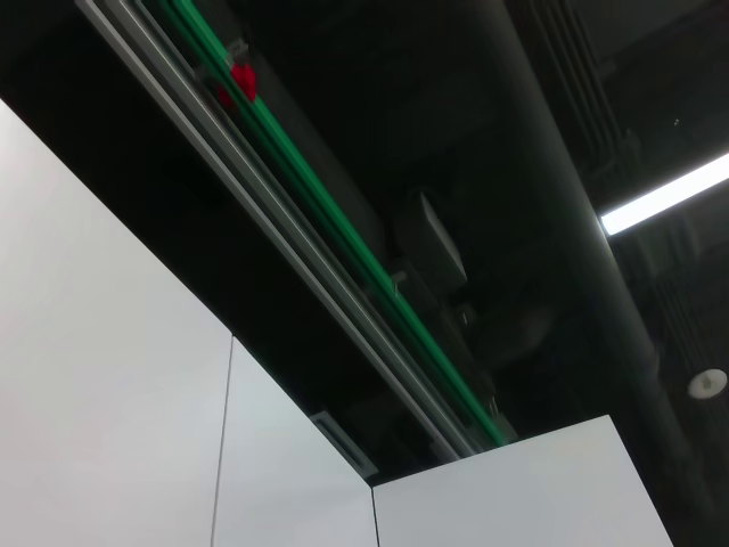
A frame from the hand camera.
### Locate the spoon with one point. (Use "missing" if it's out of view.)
missing

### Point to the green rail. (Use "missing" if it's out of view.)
(343, 218)

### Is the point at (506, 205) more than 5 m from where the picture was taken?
No.

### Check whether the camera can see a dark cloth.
No.

